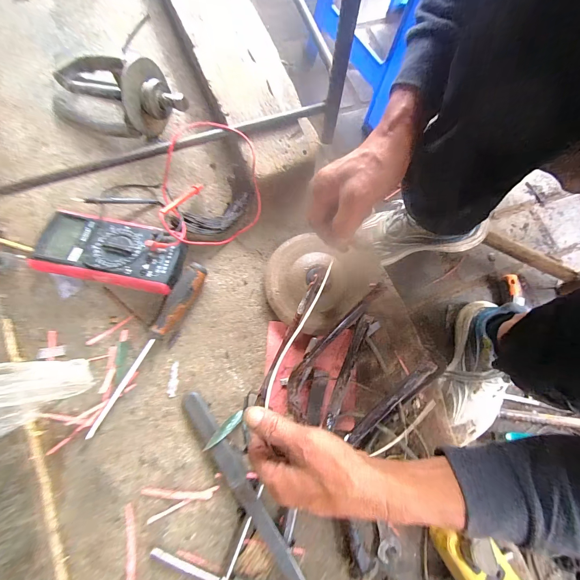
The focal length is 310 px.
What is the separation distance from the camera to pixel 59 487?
0.364 metres

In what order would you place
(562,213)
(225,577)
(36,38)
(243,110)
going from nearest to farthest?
(225,577), (243,110), (36,38), (562,213)

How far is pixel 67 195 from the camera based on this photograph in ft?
1.517

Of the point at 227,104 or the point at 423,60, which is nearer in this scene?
the point at 423,60

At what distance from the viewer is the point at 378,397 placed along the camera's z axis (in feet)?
1.330

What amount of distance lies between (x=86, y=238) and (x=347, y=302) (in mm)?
362

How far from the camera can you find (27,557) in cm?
32.4

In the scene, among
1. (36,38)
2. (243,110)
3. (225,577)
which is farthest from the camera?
(36,38)

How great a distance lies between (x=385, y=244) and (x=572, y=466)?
41.4 centimetres

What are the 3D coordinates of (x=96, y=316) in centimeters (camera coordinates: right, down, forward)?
(-26.5, 3.6, 41.8)

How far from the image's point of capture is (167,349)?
407 millimetres

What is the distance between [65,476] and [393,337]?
0.450 meters

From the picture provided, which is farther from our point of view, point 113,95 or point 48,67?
point 48,67

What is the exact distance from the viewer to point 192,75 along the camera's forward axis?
1.719 ft

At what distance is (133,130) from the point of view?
0.453m

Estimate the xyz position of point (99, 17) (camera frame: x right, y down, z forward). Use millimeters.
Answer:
(-345, -493, 553)

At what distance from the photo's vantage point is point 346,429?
39.6cm

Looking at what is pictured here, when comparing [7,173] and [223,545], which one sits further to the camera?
[7,173]

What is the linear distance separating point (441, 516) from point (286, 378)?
215 mm

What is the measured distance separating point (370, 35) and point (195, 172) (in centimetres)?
73.5

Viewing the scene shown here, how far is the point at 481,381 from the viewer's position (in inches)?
20.12

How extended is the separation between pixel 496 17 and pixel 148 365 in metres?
0.473

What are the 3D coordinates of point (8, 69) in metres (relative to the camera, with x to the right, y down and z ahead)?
(-0.484, -0.379, 0.525)
